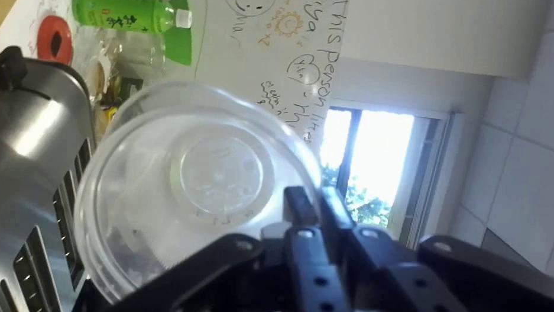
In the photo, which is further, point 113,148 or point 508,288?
point 113,148

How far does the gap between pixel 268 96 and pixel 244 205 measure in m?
0.96

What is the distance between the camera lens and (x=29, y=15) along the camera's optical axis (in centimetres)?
60.3

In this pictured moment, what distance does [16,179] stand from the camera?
288mm

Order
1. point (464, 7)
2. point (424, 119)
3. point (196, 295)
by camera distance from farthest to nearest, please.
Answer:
point (424, 119) > point (464, 7) > point (196, 295)

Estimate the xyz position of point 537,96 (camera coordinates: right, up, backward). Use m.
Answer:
(1.605, 0.366, -2.871)

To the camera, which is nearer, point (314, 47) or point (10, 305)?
point (10, 305)

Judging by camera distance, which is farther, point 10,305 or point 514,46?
point 514,46

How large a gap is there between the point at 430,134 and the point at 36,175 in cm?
357.3

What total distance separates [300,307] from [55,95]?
330mm

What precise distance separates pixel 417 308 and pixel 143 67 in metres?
1.04

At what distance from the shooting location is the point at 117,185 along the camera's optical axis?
18.5cm

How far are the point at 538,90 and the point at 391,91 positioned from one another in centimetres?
91.5

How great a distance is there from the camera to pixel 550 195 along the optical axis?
2656 millimetres

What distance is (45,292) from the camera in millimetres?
352

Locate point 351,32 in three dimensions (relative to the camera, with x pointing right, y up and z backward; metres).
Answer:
(0.477, 0.802, -2.893)

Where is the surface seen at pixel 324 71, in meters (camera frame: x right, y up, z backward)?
(0.117, 0.209, -1.102)

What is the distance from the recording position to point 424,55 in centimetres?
295.1

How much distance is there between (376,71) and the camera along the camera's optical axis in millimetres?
3328

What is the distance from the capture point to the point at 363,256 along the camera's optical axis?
0.395 feet

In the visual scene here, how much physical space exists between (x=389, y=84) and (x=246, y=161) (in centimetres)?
332.9

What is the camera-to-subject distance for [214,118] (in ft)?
0.63

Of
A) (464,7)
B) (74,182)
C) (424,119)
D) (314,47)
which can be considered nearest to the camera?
(74,182)
